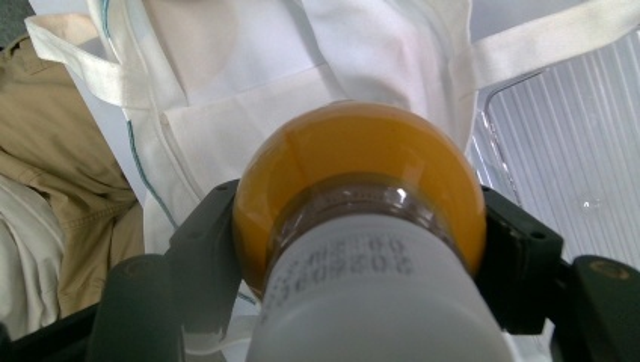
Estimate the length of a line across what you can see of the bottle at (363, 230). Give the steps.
Real size: about 6.5 cm
Edges: (234, 231), (483, 230)
Size in pixels = sqrt((483 - 234)^2 + (231 - 230)^2) = 249 px
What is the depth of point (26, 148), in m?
0.364
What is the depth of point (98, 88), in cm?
18.5
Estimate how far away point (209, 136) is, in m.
0.256
